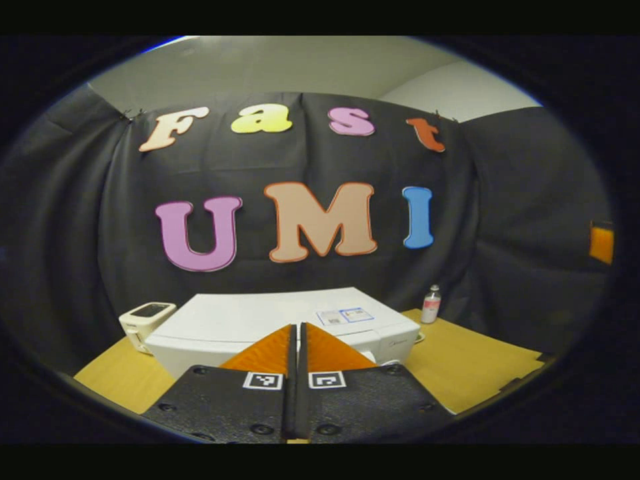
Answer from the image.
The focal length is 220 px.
* **the small bottle at (432,303) distance to camera:** 56.1 centimetres
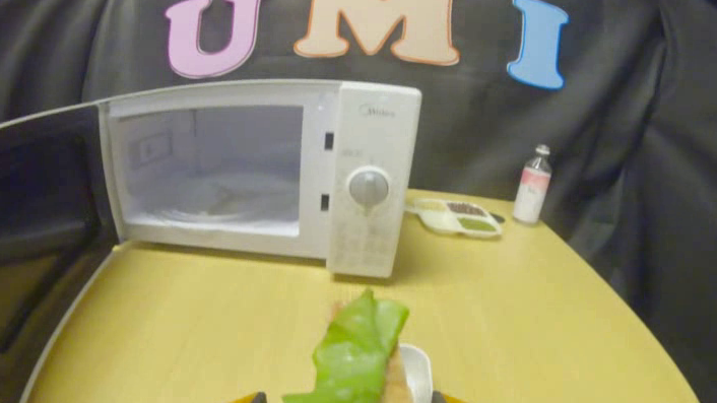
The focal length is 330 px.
* **the shallow dish at (458,216) distance to camera:** 62.2 centimetres
